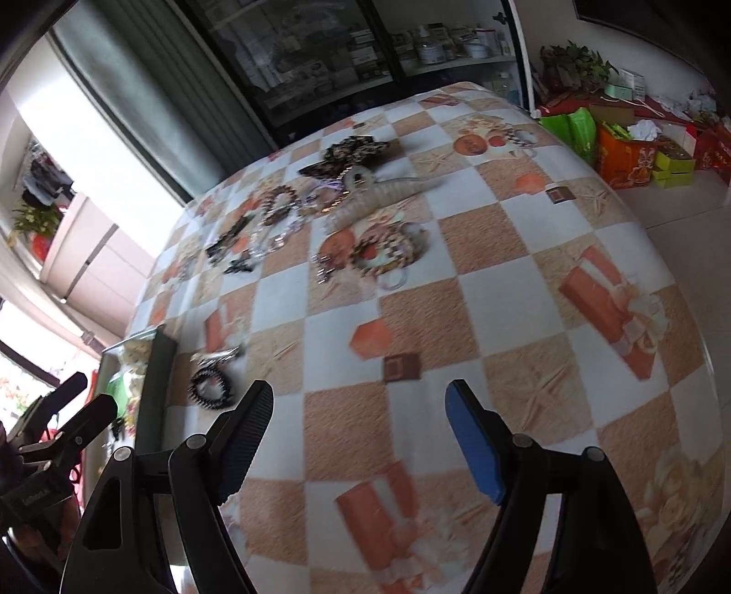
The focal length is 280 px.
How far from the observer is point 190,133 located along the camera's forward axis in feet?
1.513

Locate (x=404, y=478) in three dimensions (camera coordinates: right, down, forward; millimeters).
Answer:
(28, 100, 146)

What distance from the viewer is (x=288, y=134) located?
810mm

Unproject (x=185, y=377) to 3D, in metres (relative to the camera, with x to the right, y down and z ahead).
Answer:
(-0.193, 0.073, 0.265)

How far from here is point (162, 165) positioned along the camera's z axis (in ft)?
1.593

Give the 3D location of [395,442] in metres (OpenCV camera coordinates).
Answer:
(0.023, 0.080, 0.159)

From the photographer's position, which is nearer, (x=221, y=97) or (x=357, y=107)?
(x=221, y=97)

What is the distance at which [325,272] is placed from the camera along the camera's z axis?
0.838 feet

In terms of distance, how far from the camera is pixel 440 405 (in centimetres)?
16.1

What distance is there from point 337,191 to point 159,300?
0.334 m

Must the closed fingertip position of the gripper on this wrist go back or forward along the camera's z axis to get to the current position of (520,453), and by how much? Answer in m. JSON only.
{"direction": "back", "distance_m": 0.066}

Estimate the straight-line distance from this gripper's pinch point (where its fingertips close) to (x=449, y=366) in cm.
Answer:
7.0

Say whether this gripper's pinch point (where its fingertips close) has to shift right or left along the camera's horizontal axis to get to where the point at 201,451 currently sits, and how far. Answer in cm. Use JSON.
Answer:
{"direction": "left", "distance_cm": 4.6}

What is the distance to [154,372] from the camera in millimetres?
256

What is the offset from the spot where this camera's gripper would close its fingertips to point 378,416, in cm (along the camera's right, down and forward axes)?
(1.2, 3.1, 4.3)

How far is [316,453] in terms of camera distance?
0.174 m

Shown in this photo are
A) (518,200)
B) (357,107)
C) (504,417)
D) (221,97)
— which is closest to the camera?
(504,417)

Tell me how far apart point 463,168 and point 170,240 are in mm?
576

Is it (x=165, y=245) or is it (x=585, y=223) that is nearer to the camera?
(x=585, y=223)

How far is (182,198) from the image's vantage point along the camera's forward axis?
1.996 ft

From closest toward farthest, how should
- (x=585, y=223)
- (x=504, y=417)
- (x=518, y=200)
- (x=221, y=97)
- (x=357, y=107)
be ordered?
(x=504, y=417) < (x=585, y=223) < (x=518, y=200) < (x=221, y=97) < (x=357, y=107)

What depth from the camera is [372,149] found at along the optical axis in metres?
0.290

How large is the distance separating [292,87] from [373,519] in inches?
41.40

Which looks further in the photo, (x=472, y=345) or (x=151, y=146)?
(x=151, y=146)

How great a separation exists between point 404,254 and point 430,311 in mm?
60

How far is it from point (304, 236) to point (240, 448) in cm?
25.6

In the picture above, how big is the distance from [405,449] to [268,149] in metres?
0.958
